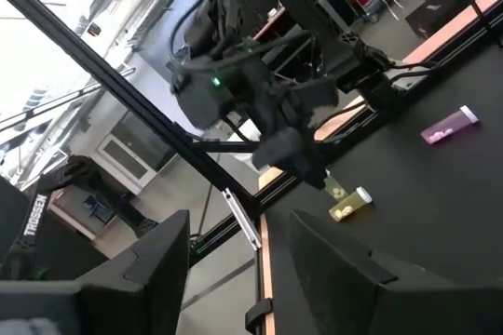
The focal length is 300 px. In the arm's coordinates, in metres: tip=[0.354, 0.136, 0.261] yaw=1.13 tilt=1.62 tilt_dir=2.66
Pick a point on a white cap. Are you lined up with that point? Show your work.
White cap: pixel (366, 196)
Where the gripper would land if lowered straight down: below the image
Error right in the image ≈ 0.062 m
Error up in the image ≈ 0.327 m
Image right, in the arm's axes = (cos(yaw), sin(yaw)) = (cos(1.13), sin(1.13)) = (0.427, 0.904)
Image up, in the arm's axes = (-sin(yaw), cos(yaw)) = (-0.904, 0.427)
Move = error right · image right + error up · image up = 0.062 · (0.427, 0.904) + 0.327 · (-0.904, 0.427) = (-0.269, 0.196) m
Target = tip + move = (0.354, 0.136) + (-0.269, 0.196) = (0.085, 0.332) m
Distance to move = √((-0.269)² + 0.196²) = 0.333 m
Lined up (within 0.02 m)? 0.333 ≥ 0.02, so no
